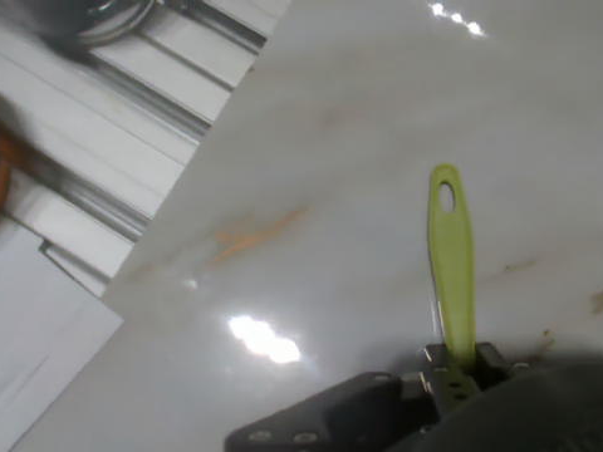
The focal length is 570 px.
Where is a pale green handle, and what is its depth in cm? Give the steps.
Pixel: (449, 230)
Edges: (433, 268), (473, 265)
Apparent size = sqrt((473 - 433)^2 + (268 - 265)^2) = 40 px
Real size ≈ 1.5 cm
Depth = focal length * real size / apparent size = 570 * 1.5 / 40 = 21.4 cm
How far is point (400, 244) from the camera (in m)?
0.225
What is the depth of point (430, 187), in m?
0.231
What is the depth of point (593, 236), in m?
0.230
